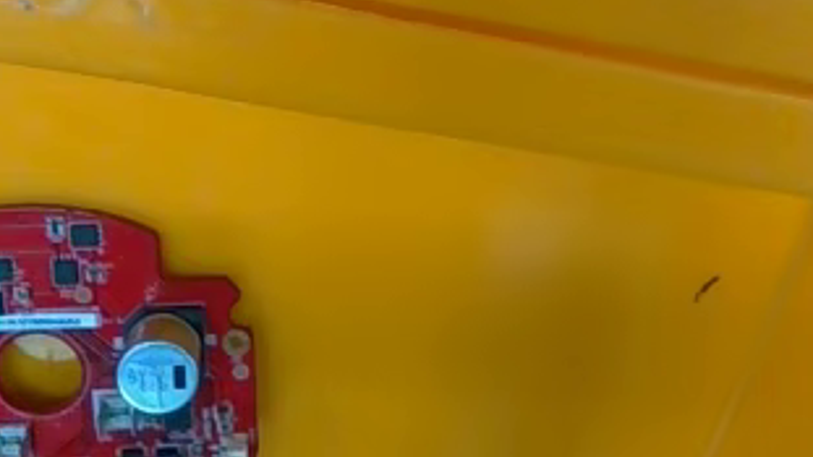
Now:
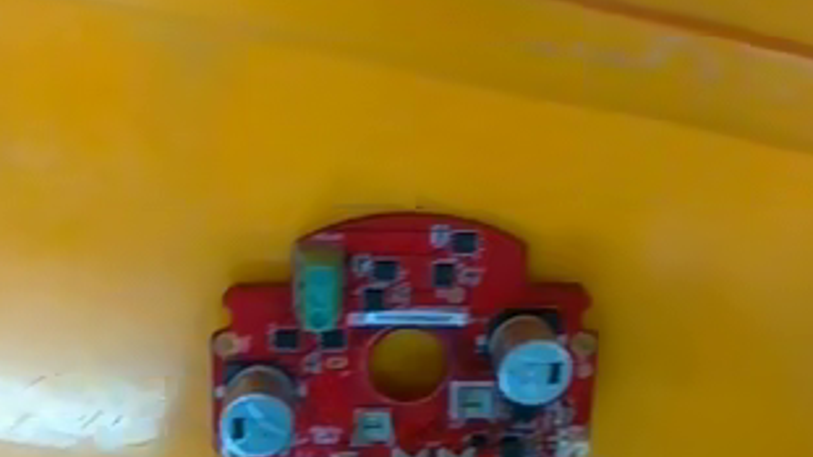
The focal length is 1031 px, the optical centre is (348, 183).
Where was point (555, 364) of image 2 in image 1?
[178, 367]
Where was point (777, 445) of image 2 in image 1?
[483, 442]
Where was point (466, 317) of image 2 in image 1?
[98, 318]
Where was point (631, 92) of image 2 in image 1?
[62, 48]
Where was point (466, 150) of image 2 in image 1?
[71, 131]
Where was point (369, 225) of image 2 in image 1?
out of view
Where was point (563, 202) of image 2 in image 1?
[192, 185]
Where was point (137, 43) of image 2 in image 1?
out of view
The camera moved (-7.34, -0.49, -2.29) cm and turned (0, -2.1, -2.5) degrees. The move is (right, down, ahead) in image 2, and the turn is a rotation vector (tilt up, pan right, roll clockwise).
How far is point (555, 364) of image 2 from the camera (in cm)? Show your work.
In image 1: (178, 367)
Lens distortion: small
Corrected for the turn = (178, 367) rotated by (0, 2.1, 2.5) degrees = (209, 359)
Parallax in x = 209 - 555 = -346 px
Pixels from centre = 209 - 348 = -139 px
Depth = (focal length * move right - pixels from centre * move ahead) / parallax = (1031 * (-7.34) - (-139) * (-2.29)) / (-346) = (-7567.54 - 318.31) / (-346) = -7885.85 / (-346) = 22.8 cm
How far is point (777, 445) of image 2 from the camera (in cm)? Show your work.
In image 1: (483, 442)
Lens distortion: small
Corrected for the turn = (483, 442) rotated by (0, 2.1, 2.5) degrees = (510, 450)
Parallax in x = 510 - 777 = -267 px
Pixels from centre = 510 - 348 = 162 px
Depth = (focal length * move right - pixels from centre * move ahead) / parallax = (1031 * (-7.34) - 162 * (-2.29)) / (-267) = (-7567.54 - (-370.98)) / (-267) = -7196.56 / (-267) = 27.0 cm
